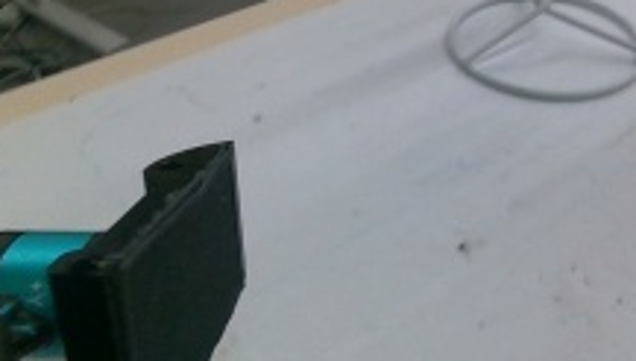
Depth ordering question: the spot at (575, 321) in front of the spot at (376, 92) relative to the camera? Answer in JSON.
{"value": true}
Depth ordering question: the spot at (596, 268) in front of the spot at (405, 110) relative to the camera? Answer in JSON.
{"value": true}
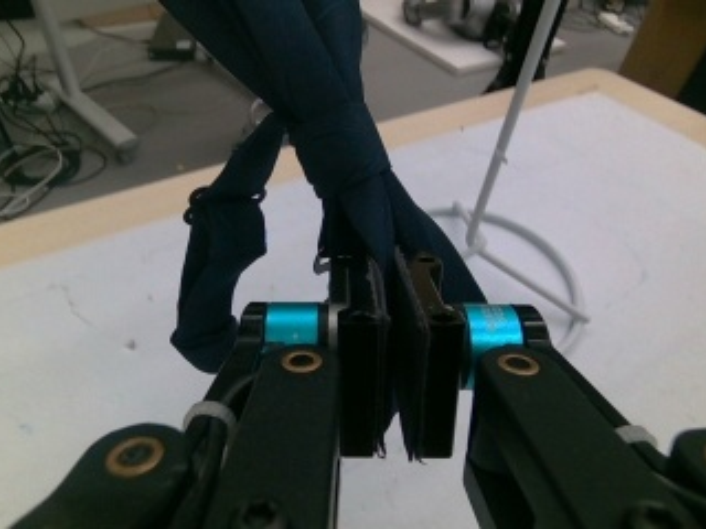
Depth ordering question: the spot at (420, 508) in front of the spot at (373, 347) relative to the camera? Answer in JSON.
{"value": false}
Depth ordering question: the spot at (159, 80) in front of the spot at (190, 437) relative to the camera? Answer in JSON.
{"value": false}
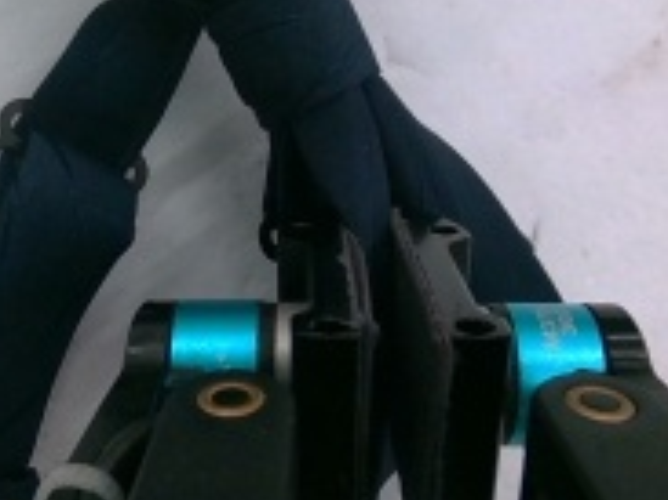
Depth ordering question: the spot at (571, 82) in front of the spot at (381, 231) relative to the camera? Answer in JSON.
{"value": false}
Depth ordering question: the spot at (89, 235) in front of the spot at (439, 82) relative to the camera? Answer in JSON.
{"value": true}
